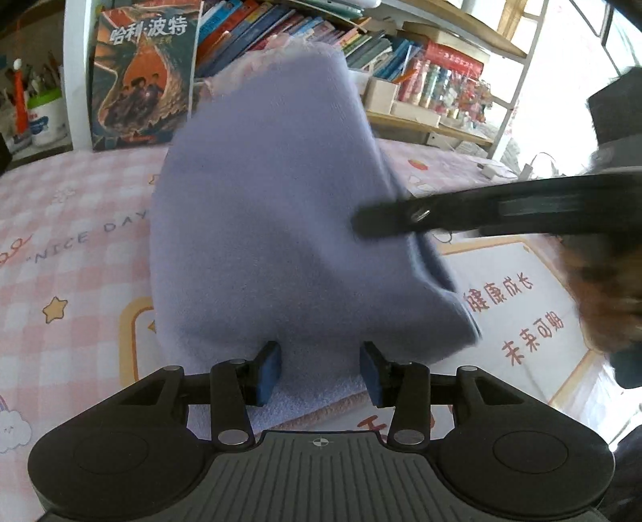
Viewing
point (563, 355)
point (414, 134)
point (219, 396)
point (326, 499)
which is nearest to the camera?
point (326, 499)

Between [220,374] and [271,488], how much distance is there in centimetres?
5.1

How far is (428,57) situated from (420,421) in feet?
2.382

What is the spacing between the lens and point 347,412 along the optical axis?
0.520 ft

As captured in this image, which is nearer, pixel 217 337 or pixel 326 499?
pixel 326 499

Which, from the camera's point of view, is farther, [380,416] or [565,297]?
[565,297]

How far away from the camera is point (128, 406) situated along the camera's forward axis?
0.063 m

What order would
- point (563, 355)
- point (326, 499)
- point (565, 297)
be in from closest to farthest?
point (326, 499), point (563, 355), point (565, 297)

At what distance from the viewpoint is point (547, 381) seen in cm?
20.7

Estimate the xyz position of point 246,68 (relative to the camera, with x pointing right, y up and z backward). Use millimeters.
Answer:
(-108, 298, -343)

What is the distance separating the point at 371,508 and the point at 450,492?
0.050 ft

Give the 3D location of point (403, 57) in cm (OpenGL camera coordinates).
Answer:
(17.2, 46.6, -49.4)

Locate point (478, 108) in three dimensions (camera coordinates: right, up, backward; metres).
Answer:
(0.395, 0.423, -0.593)

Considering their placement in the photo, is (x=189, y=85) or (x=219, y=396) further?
(x=189, y=85)

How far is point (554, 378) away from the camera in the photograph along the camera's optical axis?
8.26 inches

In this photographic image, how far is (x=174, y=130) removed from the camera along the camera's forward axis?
1.141 ft

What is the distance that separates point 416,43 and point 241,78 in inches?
16.05

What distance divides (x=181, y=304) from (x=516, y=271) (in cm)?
35.6

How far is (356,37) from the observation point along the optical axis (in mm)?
446

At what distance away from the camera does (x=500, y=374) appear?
205mm

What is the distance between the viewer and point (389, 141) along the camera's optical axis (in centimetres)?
53.3

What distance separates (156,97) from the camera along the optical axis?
1.028ft

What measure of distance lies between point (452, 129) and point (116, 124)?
700 mm
